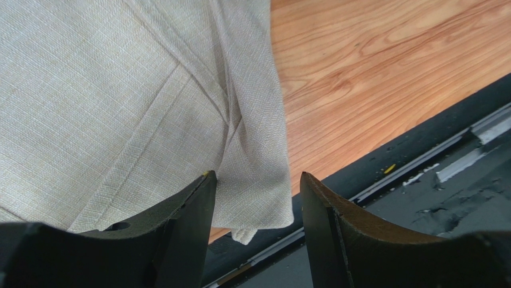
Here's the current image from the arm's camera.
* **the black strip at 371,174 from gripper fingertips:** 5.0 in.
